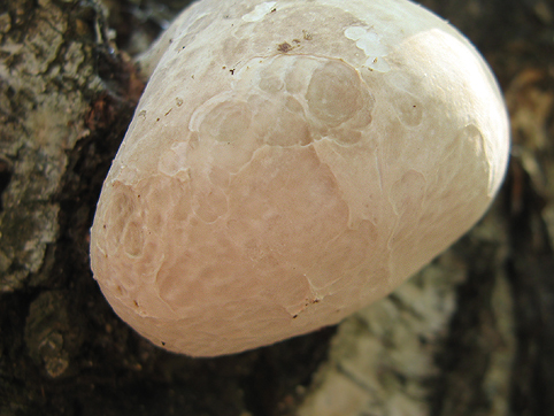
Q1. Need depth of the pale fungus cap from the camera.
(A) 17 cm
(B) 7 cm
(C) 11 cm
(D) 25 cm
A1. C

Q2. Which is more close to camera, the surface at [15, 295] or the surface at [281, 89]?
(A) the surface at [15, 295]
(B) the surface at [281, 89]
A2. B

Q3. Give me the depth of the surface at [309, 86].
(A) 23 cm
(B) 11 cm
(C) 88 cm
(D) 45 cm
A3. B

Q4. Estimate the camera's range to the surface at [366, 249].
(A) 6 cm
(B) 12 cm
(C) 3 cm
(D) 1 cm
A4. B

